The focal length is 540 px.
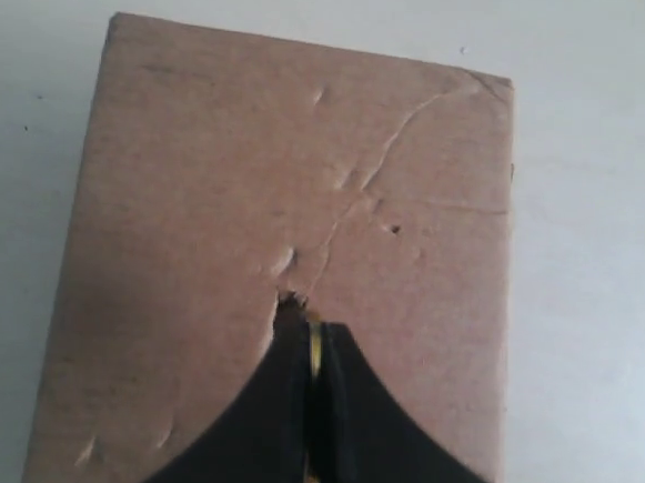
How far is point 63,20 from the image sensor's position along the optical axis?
264mm

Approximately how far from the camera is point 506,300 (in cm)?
17.3

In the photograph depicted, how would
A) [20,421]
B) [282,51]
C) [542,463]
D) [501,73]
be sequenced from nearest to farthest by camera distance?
[282,51] → [20,421] → [542,463] → [501,73]

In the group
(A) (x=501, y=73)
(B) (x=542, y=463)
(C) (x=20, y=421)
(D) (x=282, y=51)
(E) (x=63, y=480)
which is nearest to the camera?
(E) (x=63, y=480)

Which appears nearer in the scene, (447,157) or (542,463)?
(447,157)

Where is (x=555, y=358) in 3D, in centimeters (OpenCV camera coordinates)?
(11.8, 5.9, 28.4)

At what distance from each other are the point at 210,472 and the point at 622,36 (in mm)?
342

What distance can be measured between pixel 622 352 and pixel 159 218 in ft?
0.816

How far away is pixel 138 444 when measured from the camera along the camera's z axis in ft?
0.493

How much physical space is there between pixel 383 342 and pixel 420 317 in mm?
14

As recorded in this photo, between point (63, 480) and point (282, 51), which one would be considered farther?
point (282, 51)

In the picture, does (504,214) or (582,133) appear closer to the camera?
(504,214)

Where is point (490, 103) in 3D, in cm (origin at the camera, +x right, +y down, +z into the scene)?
(5.5, -4.6, 18.1)

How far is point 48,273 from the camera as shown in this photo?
250 millimetres

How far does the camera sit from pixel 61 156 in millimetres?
257

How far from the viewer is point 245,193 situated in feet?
0.536

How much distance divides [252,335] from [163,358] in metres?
0.025

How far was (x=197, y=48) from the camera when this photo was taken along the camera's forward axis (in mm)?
166

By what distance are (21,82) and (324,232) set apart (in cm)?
18.6

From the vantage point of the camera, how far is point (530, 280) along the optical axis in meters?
0.287

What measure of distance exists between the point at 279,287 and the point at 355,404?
0.080 meters

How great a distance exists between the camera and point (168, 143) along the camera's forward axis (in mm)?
161

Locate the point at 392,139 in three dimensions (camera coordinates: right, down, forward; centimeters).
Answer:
(2.2, -3.3, 17.4)
